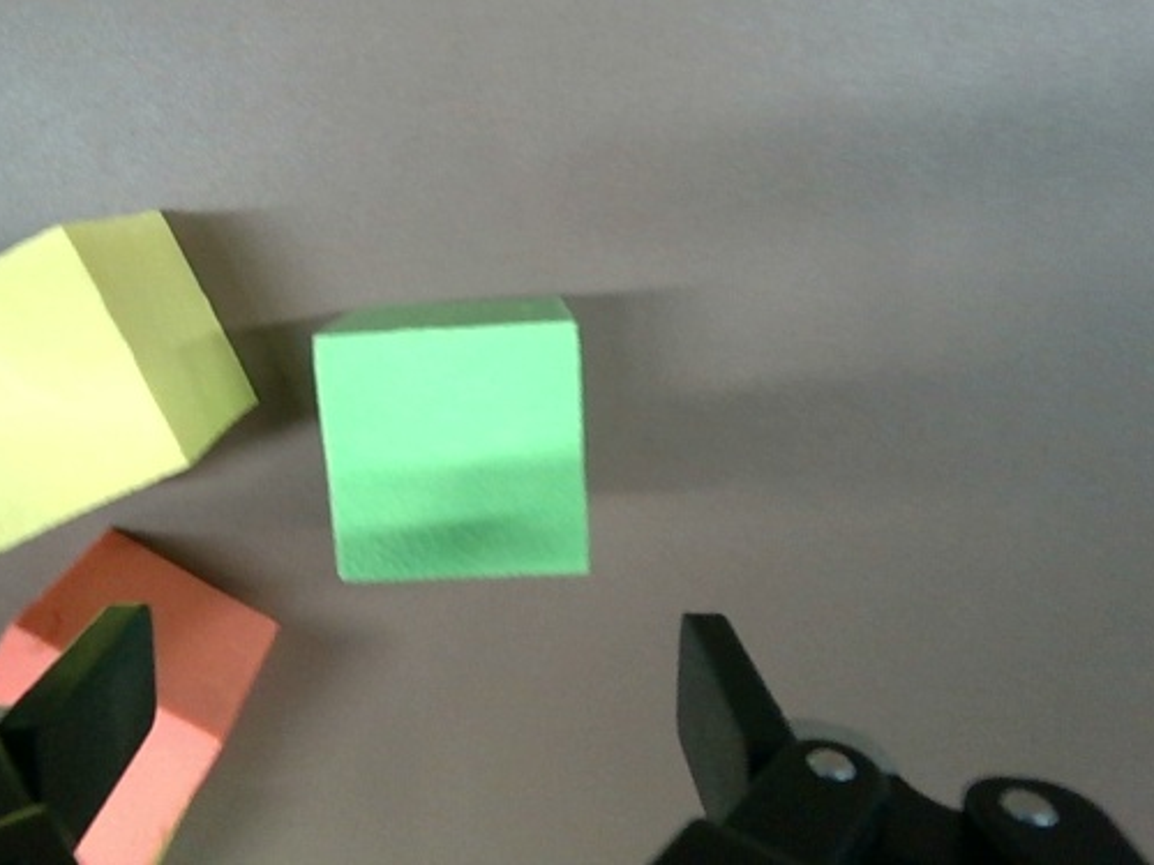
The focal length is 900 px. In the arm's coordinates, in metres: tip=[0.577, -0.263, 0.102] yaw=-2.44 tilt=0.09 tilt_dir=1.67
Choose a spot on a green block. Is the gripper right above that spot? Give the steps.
Green block: at (448, 441)
Spot straight below the gripper: (440, 549)
Error right in the picture ≈ 0.003 m
Error up in the picture ≈ 0.027 m
Picture right, in the arm's axes = (cos(yaw), sin(yaw)) = (cos(-2.44), sin(-2.44)) = (-0.764, -0.645)
Picture up, in the arm's axes = (-sin(yaw), cos(yaw)) = (0.645, -0.764)
Move = error right × picture right + error up × picture up = 0.003 × (-0.764, -0.645) + 0.027 × (0.645, -0.764) = (0.015, -0.023) m
New position = tip + move = (0.577, -0.263) + (0.015, -0.023) = (0.592, -0.286) m
Length of the move = √(0.015² + (-0.023)²) = 0.027 m
Lined up (within 0.02 m)? 0.027 ≥ 0.02, so no
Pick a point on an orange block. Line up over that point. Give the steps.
Orange block: at (211, 649)
Spot straight below the gripper: (440, 549)
Error right in the picture ≈ -0.071 m
Error up in the picture ≈ -0.046 m
Picture right, in the arm's axes = (cos(yaw), sin(yaw)) = (cos(-2.44), sin(-2.44)) = (-0.764, -0.645)
Picture up, in the arm's axes = (-sin(yaw), cos(yaw)) = (0.645, -0.764)
Move = error right × picture right + error up × picture up = -0.071 × (-0.764, -0.645) + (-0.046) × (0.645, -0.764) = (0.025, 0.081) m
New position = tip + move = (0.577, -0.263) + (0.025, 0.081) = (0.602, -0.182) m
Length of the move = √(0.025² + 0.081²) = 0.085 m
Already lined up (within 0.02 m)? 0.085 ≥ 0.02, so no
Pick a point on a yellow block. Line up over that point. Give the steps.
Yellow block: at (54, 377)
Spot straight below the gripper: (440, 549)
Error right in the picture ≈ -0.091 m
Error up in the picture ≈ 0.043 m
Picture right, in the arm's axes = (cos(yaw), sin(yaw)) = (cos(-2.44), sin(-2.44)) = (-0.764, -0.645)
Picture up, in the arm's axes = (-sin(yaw), cos(yaw)) = (0.645, -0.764)
Move = error right × picture right + error up × picture up = -0.091 × (-0.764, -0.645) + 0.043 × (0.645, -0.764) = (0.097, 0.026) m
New position = tip + move = (0.577, -0.263) + (0.097, 0.026) = (0.674, -0.237) m
Length of the move = √(0.097² + 0.026²) = 0.100 m
Already lined up (within 0.02 m)? 0.100 ≥ 0.02, so no
